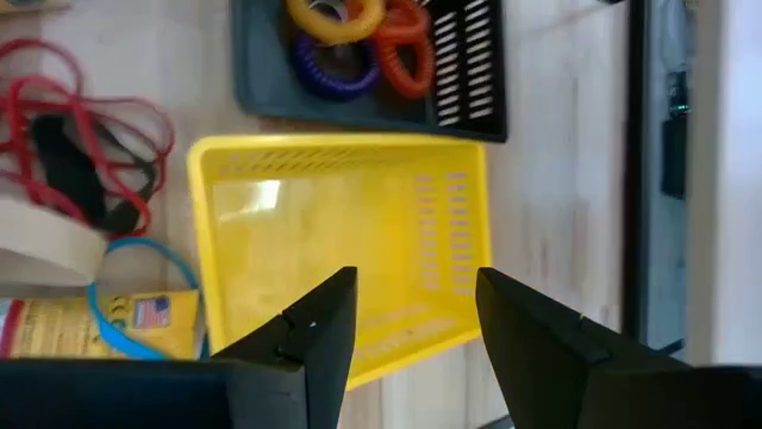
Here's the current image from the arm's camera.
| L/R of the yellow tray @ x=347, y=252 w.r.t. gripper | Left. |
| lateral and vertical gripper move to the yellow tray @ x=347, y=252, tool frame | Left 0.032 meters and down 0.048 meters. |
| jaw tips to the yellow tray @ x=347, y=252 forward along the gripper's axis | 0.118 meters. |
